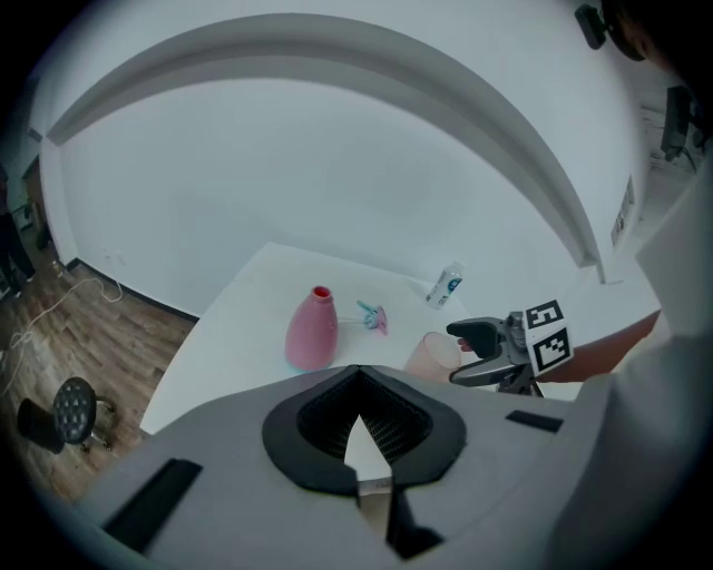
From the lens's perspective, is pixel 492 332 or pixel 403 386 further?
pixel 492 332

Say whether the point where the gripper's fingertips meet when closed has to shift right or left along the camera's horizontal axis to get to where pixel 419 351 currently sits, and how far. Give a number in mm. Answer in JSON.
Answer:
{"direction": "right", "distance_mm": 97}

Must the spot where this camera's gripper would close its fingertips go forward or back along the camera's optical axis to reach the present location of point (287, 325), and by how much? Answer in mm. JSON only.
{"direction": "forward", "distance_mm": 206}

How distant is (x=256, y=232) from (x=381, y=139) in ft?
1.805

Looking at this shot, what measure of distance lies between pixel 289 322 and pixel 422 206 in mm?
572

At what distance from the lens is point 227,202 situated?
1.647 ft

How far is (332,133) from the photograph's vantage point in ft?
1.364

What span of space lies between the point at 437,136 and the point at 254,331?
756 mm

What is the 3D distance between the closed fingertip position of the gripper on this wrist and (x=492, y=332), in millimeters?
258

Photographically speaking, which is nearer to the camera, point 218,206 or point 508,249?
point 218,206

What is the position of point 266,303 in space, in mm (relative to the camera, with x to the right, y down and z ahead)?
(-200, 41, 343)

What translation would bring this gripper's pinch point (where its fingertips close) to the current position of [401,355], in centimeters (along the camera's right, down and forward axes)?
(8.7, 10.1, 23.4)

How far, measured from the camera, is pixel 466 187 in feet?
1.688

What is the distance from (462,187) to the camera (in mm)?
516

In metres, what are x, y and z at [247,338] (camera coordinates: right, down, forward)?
(-0.196, 0.097, 0.262)

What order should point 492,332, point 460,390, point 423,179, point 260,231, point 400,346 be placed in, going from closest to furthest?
point 460,390 < point 492,332 < point 400,346 < point 423,179 < point 260,231

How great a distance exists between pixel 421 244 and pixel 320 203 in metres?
0.415

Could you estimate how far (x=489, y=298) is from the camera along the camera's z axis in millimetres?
824

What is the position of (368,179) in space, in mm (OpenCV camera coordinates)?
(34, -350, 504)

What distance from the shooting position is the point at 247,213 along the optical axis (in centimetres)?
53.4

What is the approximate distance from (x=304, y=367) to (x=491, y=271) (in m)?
0.924

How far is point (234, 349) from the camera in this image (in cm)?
23.7

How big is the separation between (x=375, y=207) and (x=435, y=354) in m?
0.495

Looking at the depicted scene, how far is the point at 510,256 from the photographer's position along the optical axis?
0.679 metres

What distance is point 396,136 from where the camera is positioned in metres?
0.427

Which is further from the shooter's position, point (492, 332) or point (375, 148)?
point (375, 148)

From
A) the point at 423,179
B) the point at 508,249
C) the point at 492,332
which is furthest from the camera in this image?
the point at 508,249
